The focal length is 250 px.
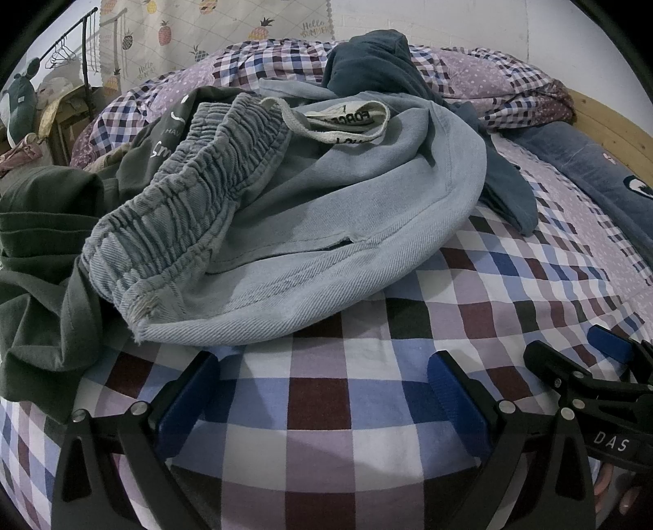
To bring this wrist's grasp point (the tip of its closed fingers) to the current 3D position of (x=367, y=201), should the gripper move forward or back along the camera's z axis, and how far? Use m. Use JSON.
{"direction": "forward", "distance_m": 0.044}

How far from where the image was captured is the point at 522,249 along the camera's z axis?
18.7 cm

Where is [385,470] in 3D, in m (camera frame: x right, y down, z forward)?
(0.023, 0.068, 0.070)

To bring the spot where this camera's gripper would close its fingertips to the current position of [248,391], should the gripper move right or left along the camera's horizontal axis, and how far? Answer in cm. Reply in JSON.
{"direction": "left", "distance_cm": 3.1}

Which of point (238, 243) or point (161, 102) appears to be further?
point (161, 102)

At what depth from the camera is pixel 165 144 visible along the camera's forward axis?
18.7cm

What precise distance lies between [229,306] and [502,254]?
0.21 meters

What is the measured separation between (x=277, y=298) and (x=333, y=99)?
24.0 centimetres

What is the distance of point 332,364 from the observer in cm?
10.7

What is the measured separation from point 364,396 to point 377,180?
0.16 meters

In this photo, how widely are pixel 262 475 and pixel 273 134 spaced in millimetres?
220

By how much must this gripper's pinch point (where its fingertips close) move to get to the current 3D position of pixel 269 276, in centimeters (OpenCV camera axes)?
(-2.8, -3.8, 0.2)

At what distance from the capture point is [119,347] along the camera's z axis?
10.2cm

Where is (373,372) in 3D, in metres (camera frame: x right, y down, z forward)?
(0.022, 0.039, 0.104)

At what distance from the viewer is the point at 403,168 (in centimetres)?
19.1

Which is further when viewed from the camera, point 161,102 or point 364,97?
point 161,102

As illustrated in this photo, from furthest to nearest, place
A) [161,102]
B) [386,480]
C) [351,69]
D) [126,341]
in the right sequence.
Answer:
[161,102]
[351,69]
[126,341]
[386,480]

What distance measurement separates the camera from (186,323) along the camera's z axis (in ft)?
0.32

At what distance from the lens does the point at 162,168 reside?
0.14 metres

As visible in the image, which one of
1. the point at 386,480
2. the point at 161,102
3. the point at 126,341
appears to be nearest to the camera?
the point at 386,480

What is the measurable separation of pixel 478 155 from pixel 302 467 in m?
0.22

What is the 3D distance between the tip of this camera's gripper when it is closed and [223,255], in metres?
0.10

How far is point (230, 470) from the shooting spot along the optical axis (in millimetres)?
71

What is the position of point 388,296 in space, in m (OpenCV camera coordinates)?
(0.038, 0.007, 0.141)

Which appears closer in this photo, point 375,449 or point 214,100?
point 375,449

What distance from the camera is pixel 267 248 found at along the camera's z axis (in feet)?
0.55

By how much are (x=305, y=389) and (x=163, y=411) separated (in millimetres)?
57
